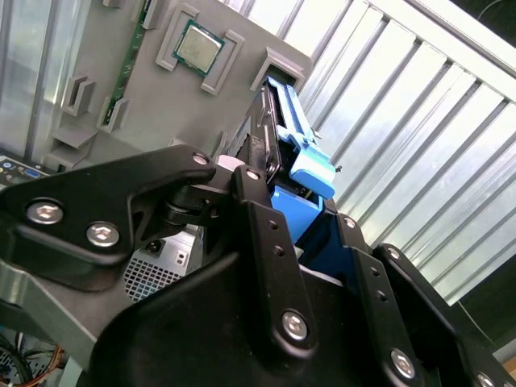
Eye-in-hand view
For my lab report, what is the width of the processor chip at (197,48)? Reply in plain English.
Around 3.5 cm, I'd say.
